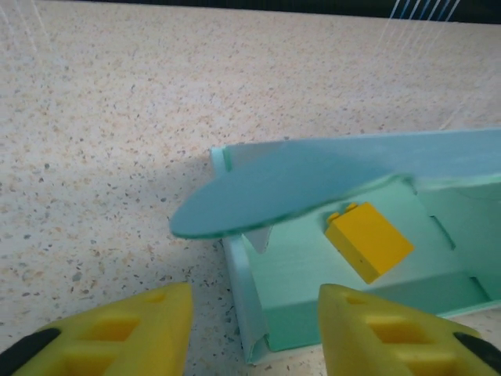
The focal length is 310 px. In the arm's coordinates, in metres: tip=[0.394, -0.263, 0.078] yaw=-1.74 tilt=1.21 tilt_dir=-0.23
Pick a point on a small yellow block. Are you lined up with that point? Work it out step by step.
Small yellow block: pixel (368, 240)
Spot straight below the gripper: (231, 353)
Offset right in the image ≈ 0.074 m
Offset up in the image ≈ 0.058 m
Image right, in the arm's axes = (cos(yaw), sin(yaw)) = (cos(-1.74), sin(-1.74)) = (-0.168, -0.986)
Image up, in the arm's axes = (-sin(yaw), cos(yaw)) = (0.986, -0.168)
Move = offset right * image right + offset up * image up = 0.074 * (-0.168, -0.986) + 0.058 * (0.986, -0.168) = (0.045, -0.083) m
New position = tip + move = (0.394, -0.263) + (0.045, -0.083) = (0.439, -0.346) m
Length of the move = sqrt(0.045^2 + (-0.083)^2) = 0.094 m
Lined up (within 0.02 m)? 0.094 >= 0.02, so no
